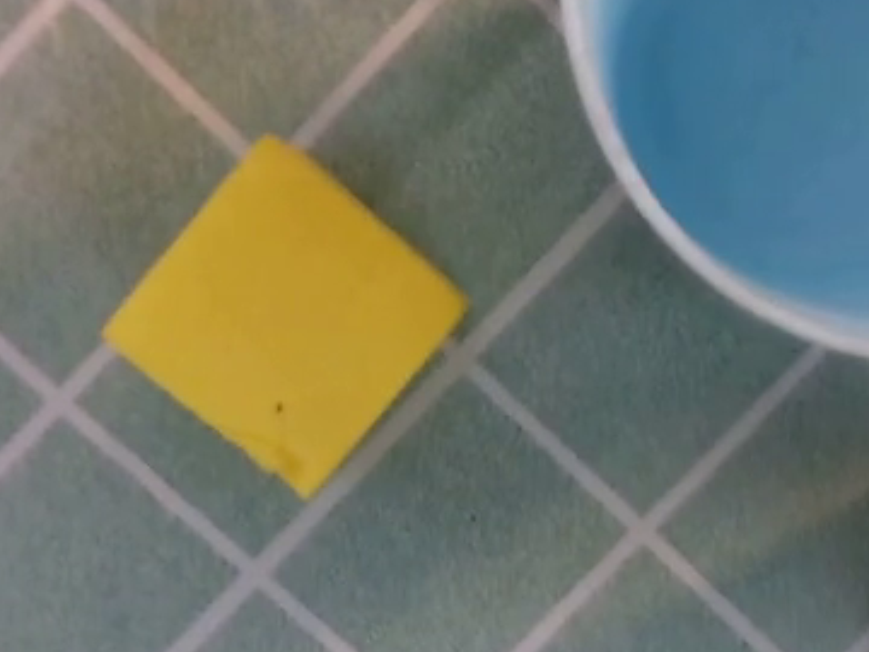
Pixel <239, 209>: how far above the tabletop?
36 millimeters
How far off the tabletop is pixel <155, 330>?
36 millimeters
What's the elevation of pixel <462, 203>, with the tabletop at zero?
0 millimeters
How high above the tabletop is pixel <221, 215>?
36 millimeters
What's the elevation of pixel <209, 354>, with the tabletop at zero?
36 millimeters
